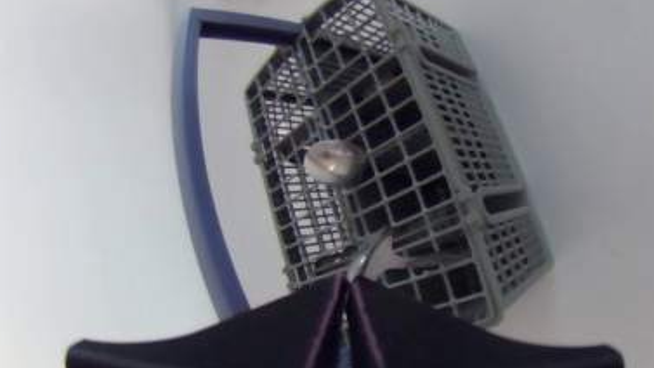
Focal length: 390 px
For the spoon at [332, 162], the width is 3.4 cm.
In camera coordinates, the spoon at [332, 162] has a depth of 21.3 cm.
